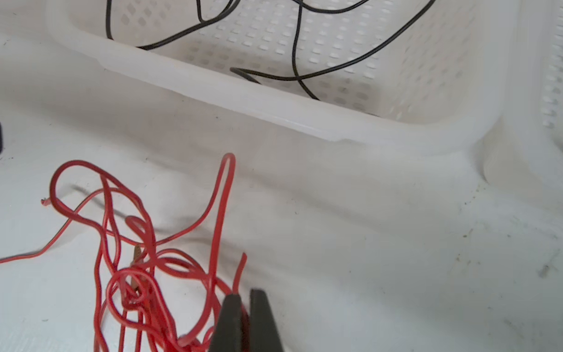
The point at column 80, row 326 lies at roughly 22.5 cm from the camera.
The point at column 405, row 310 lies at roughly 22.5 cm from the camera.
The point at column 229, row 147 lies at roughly 25.6 cm from the camera.
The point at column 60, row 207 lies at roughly 24.4 cm from the camera.
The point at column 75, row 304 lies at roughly 22.8 cm from the camera.
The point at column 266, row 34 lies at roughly 27.6 cm from the camera.
